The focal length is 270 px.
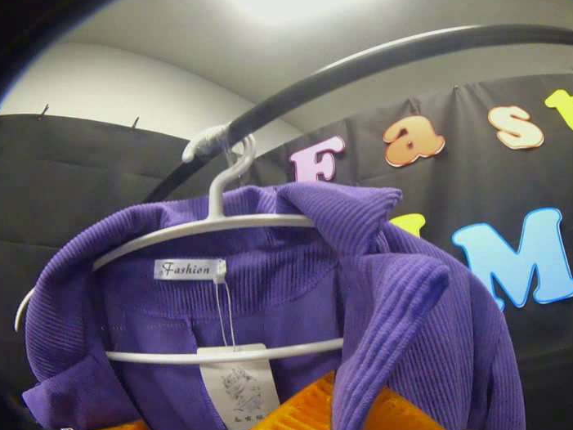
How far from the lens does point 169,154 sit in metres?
1.464

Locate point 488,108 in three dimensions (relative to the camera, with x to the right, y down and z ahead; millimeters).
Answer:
(678, -481, 667)

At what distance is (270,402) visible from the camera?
5.48 inches

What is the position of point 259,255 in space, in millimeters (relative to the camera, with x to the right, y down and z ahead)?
(-20, 32, 186)

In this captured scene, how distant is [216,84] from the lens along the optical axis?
2.575 m

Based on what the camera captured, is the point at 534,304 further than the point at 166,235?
Yes

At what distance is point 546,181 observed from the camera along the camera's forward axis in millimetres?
485

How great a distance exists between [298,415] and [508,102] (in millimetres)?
1112

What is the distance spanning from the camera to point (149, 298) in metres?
0.175

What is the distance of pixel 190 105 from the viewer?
7.181ft

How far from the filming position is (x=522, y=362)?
39.5 cm

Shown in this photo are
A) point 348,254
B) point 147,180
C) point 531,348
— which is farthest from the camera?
point 147,180

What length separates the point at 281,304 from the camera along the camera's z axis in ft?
0.582

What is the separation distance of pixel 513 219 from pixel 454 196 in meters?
0.202

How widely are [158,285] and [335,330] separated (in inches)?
5.36

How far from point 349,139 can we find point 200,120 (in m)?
1.810

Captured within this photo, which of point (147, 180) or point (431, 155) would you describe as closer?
point (431, 155)

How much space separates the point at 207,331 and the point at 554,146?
1005 millimetres

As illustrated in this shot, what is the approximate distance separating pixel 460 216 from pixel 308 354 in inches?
27.90

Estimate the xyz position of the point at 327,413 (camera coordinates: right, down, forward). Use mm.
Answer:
(12, 97, 82)

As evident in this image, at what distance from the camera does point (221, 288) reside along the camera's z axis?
177mm

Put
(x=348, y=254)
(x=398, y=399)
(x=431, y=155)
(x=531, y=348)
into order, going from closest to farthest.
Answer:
(x=398, y=399)
(x=348, y=254)
(x=531, y=348)
(x=431, y=155)
